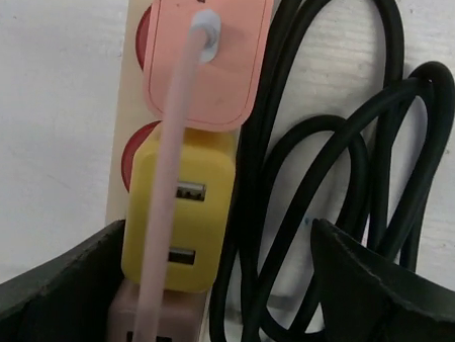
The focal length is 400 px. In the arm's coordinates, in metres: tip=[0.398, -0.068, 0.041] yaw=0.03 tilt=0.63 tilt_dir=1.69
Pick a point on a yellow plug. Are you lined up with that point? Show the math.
Yellow plug: pixel (207, 169)
Spot straight below the gripper: (222, 225)
Error right in the picture ≈ 0.002 m
Error up in the picture ≈ 0.032 m
Picture right, in the arm's axes = (cos(yaw), sin(yaw)) = (cos(0.03), sin(0.03)) = (1.000, 0.030)
Picture up, in the arm's axes = (-sin(yaw), cos(yaw)) = (-0.030, 1.000)
Move = error right × picture right + error up × picture up = 0.002 × (1.000, 0.030) + 0.032 × (-0.030, 1.000) = (0.001, 0.032) m
New position = tip + move = (0.398, -0.068) + (0.001, 0.032) = (0.399, -0.036) m
Length of the move = √(0.001² + 0.032²) = 0.032 m
Lined up (within 0.02 m)? 0.032 ≥ 0.02, so no
